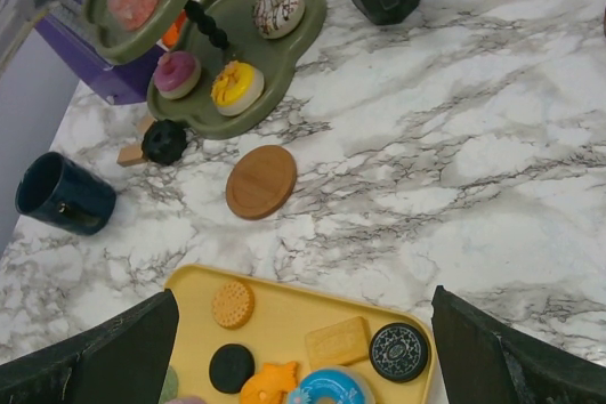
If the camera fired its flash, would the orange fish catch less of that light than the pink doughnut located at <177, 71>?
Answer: no
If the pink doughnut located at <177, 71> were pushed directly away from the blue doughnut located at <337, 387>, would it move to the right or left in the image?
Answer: left
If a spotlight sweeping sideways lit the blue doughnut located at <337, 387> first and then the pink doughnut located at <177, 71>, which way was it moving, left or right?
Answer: left
